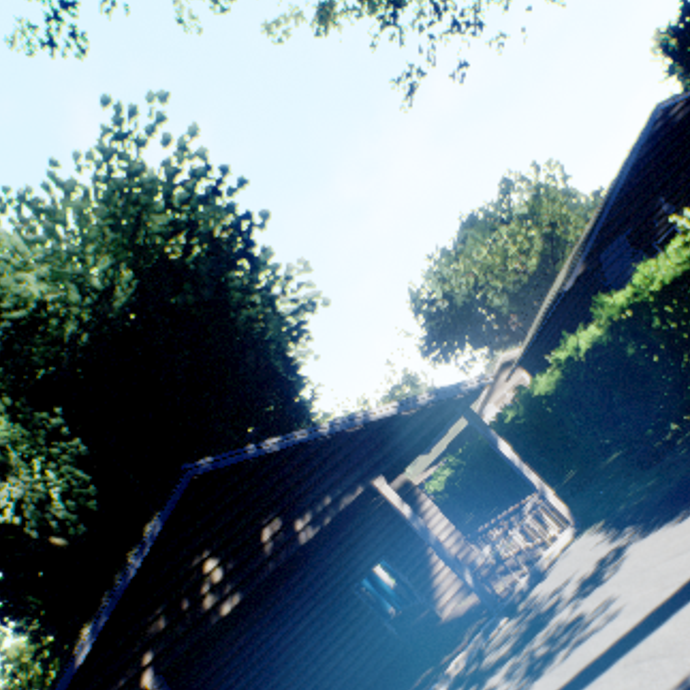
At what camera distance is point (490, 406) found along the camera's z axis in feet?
172

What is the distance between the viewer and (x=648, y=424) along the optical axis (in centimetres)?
1320

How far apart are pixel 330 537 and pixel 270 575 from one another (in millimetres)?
4555

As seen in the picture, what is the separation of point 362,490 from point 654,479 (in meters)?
5.48

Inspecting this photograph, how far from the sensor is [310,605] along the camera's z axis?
16.2 meters

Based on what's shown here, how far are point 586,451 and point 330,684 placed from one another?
8827 mm

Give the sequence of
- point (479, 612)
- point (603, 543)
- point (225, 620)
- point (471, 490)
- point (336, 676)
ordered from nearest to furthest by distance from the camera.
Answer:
point (603, 543)
point (225, 620)
point (479, 612)
point (336, 676)
point (471, 490)

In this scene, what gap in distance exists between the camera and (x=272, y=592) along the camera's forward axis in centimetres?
1623

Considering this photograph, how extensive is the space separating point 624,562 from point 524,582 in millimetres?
3557

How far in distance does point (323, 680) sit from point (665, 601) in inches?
425

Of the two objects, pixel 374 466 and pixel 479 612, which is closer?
pixel 374 466

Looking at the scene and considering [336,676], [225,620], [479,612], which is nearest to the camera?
[225,620]

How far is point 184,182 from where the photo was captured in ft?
69.7

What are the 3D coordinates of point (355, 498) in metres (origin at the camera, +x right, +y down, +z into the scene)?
(0.23, 2.93, 12.70)

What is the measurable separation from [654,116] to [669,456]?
46.9ft

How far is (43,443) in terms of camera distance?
802 inches

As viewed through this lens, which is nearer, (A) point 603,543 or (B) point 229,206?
(A) point 603,543

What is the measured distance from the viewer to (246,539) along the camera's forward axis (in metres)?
11.9

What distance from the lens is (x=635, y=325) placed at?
448 inches

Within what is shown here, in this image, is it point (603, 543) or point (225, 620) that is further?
point (225, 620)

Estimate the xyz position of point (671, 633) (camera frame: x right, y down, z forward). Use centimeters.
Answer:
(327, 288, 608)

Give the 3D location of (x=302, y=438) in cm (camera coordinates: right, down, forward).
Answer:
(-70, 173, 1237)

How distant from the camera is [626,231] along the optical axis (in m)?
22.3
